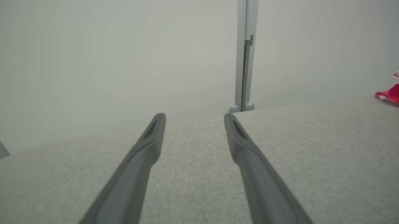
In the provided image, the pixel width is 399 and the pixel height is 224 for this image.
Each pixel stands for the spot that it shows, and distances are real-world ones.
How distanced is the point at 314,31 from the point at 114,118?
2.700ft

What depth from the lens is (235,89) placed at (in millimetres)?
612

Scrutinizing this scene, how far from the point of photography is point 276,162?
18.7 cm

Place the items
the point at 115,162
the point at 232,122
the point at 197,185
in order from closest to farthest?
the point at 232,122, the point at 197,185, the point at 115,162

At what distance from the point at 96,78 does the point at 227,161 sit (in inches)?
20.53

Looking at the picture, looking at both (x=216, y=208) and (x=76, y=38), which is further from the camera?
(x=76, y=38)

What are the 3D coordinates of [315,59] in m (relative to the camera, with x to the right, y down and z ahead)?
(0.474, -0.199, 0.606)

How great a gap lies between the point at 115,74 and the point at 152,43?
0.535 feet

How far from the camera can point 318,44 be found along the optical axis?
578 mm

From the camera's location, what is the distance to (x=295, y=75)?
0.62m

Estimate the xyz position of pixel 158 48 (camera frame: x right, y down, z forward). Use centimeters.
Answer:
(-13.5, -19.8, 49.9)

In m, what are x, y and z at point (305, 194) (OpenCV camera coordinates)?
(0.106, 0.086, 0.148)

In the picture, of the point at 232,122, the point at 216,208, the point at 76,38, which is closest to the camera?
the point at 232,122

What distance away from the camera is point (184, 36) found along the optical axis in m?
0.50

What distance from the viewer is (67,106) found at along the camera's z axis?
20.86 inches

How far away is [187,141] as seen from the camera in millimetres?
250

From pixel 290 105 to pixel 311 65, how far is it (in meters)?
0.40

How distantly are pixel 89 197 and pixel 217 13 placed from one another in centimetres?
54.7

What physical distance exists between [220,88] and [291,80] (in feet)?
1.00

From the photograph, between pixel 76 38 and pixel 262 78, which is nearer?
pixel 76 38

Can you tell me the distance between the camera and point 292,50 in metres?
0.57

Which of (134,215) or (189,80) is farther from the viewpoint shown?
(189,80)

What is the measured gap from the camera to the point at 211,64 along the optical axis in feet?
1.81
